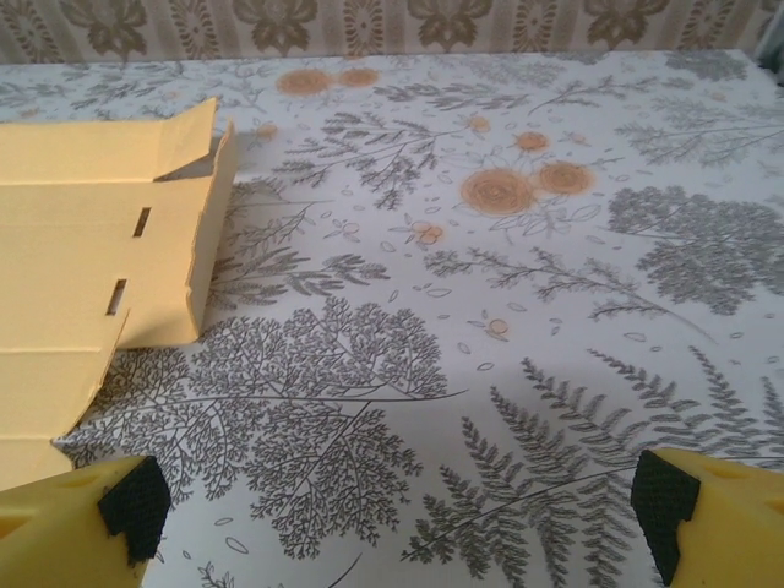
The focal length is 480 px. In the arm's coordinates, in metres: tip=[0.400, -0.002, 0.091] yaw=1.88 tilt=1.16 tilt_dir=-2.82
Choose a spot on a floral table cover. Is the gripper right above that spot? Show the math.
Floral table cover: pixel (499, 281)
Spot straight below the gripper: (407, 568)
Error right in the image ≈ 0.048 m
Error up in the image ≈ 0.120 m
Image right, in the arm's axes = (cos(yaw), sin(yaw)) = (cos(1.88), sin(1.88)) = (-0.304, 0.953)
Image up, in the arm's axes = (-sin(yaw), cos(yaw)) = (-0.953, -0.304)
Move = error right × image right + error up × image up = 0.048 × (-0.304, 0.953) + 0.120 × (-0.953, -0.304) = (-0.129, 0.009) m
Target = tip + move = (0.400, -0.002) + (-0.129, 0.009) = (0.271, 0.007) m
Distance to move = √((-0.129)² + 0.009²) = 0.129 m
Lined up (within 0.02 m)? 0.129 ≥ 0.02, so no
